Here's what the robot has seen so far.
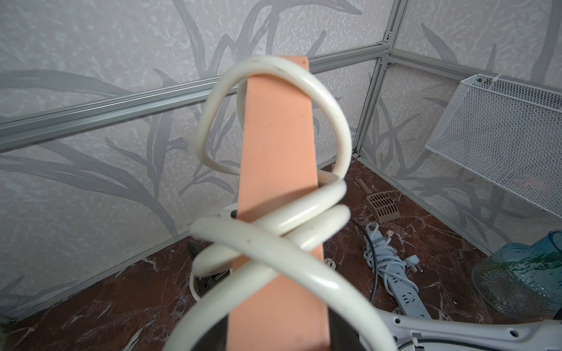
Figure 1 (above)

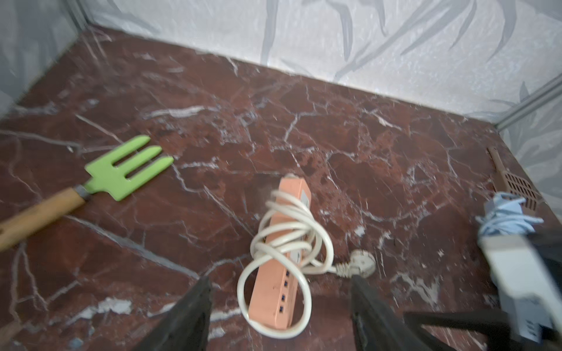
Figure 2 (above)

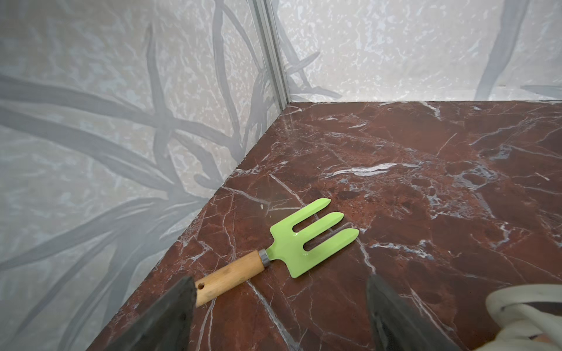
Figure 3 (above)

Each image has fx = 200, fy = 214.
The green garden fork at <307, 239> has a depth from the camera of 23 centimeters.
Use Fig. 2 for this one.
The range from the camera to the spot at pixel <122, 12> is 42 centimeters.
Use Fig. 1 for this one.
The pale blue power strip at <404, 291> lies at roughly 46 centimeters from the camera.
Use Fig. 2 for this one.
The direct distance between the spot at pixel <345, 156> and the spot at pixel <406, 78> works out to 35 centimeters.
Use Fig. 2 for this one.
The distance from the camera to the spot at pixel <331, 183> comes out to 36 centimeters.
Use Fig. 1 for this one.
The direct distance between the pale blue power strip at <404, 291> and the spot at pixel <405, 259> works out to 9 centimeters.
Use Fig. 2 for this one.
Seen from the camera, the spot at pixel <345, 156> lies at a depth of 40 centimeters.
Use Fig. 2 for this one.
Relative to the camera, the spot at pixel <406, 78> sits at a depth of 55 centimeters.
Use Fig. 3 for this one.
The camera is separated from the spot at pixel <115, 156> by 25 centimeters.
